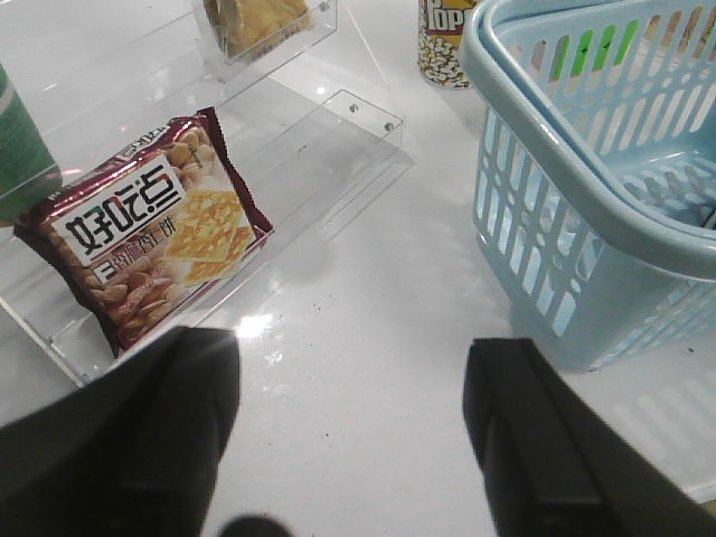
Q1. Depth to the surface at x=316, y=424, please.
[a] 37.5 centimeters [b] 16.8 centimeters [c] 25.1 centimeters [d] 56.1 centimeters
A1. a

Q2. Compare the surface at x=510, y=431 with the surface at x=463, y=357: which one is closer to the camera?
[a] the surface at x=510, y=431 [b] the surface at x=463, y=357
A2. a

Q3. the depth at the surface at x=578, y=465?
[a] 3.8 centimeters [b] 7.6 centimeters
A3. b

